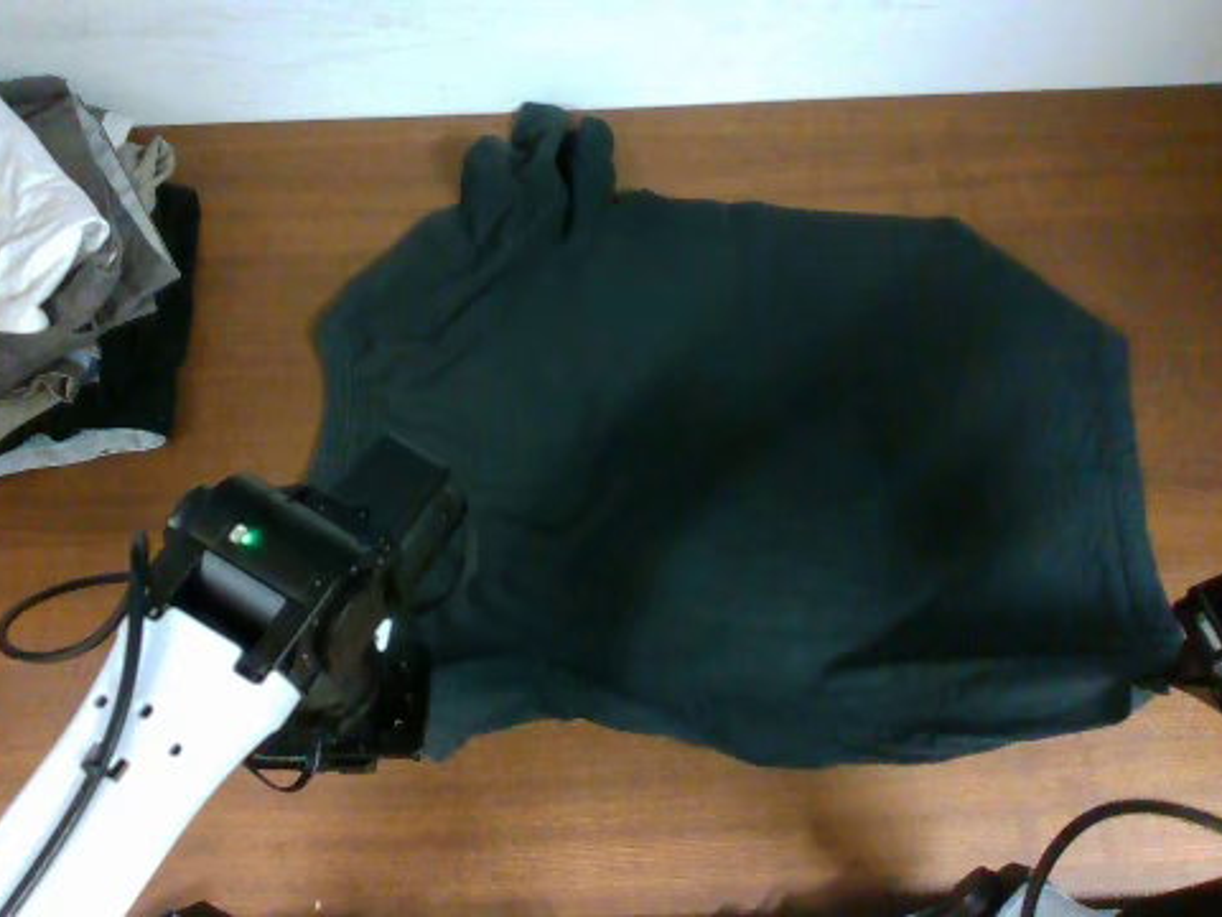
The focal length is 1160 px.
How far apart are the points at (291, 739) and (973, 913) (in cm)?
42.7
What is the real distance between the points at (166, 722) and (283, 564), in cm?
7.1
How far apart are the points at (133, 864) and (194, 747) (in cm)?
4.7
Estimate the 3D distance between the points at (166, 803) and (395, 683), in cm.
19.9
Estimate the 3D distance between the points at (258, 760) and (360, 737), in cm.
5.4
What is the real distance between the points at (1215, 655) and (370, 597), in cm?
49.5
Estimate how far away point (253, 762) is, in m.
0.602
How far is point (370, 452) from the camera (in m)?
0.542
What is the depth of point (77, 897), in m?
0.404
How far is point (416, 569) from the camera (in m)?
0.554
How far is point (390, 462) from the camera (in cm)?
54.0
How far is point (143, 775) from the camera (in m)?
0.420
